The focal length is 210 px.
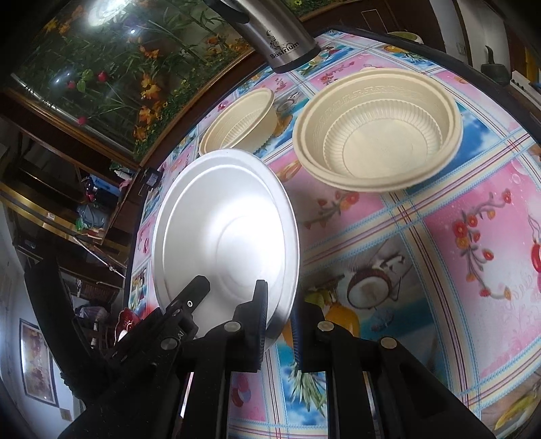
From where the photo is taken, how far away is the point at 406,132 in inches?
5.96

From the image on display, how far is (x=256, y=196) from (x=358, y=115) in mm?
140

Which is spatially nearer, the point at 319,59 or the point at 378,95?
the point at 378,95

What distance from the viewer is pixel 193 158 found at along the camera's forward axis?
0.440 metres

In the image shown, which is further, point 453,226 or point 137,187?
point 137,187

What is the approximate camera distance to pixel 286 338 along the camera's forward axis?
0.155 m

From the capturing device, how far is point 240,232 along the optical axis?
0.180 meters

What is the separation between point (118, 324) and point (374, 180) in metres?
0.496

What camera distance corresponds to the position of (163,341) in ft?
0.216

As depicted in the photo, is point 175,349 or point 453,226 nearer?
point 175,349

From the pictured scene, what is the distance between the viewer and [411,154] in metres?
0.144

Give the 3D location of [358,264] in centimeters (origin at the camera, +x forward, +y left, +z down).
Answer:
(14.4, -6.1, 2.4)

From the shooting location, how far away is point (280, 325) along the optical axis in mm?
97

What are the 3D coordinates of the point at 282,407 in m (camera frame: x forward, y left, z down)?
(0.126, -0.005, 0.143)

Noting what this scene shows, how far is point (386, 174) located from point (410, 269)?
8.2 centimetres

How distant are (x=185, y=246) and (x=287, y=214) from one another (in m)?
0.124

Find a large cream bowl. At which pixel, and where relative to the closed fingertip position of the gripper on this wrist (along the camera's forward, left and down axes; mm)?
(379, 131), offset (41, -101, -136)

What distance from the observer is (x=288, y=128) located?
25.8cm
